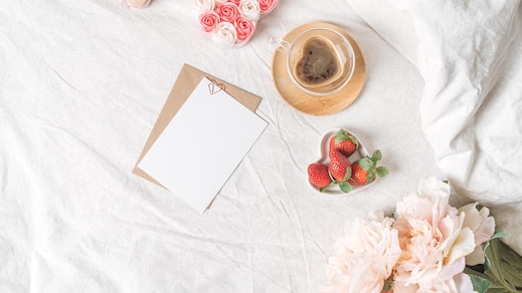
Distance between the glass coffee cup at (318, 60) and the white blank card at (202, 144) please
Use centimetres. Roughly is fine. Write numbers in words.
nineteen centimetres
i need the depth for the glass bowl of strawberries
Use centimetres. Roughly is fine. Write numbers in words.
seventy-eight centimetres
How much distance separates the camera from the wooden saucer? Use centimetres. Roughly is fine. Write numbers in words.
eighty-two centimetres
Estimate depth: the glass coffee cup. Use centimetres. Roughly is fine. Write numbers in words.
eighty-one centimetres
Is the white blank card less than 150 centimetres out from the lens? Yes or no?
yes
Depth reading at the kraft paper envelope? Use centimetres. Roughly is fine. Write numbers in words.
eighty-three centimetres
